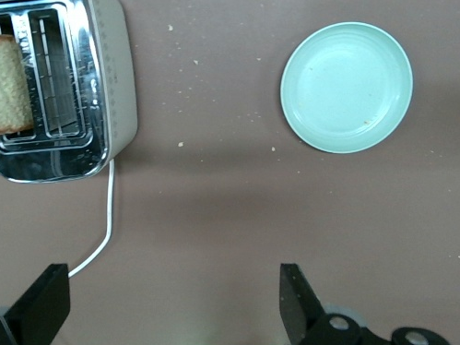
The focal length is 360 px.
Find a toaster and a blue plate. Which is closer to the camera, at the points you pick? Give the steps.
Toaster: at (64, 21), depth ≈ 38.1 cm
Blue plate: at (347, 77), depth ≈ 55.3 cm
Compare the depths: 38.1 < 55.3
Closer: toaster
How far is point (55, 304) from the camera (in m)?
0.136
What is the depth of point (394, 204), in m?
0.596
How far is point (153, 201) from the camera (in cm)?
61.0
